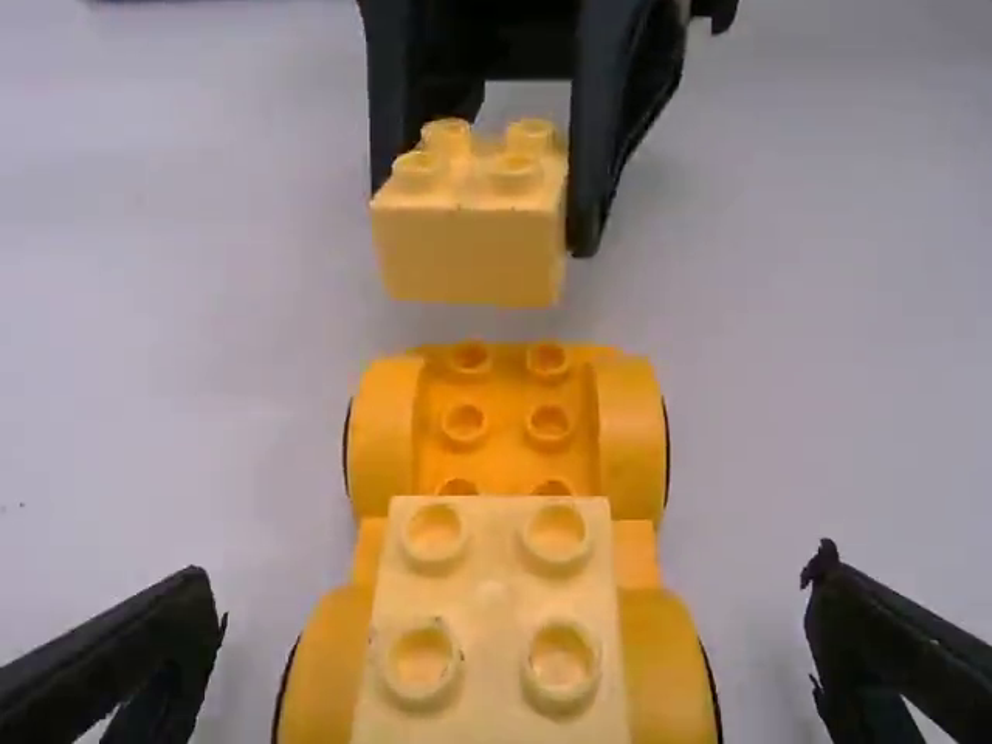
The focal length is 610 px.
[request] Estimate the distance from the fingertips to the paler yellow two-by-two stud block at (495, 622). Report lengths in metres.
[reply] 0.020 metres.
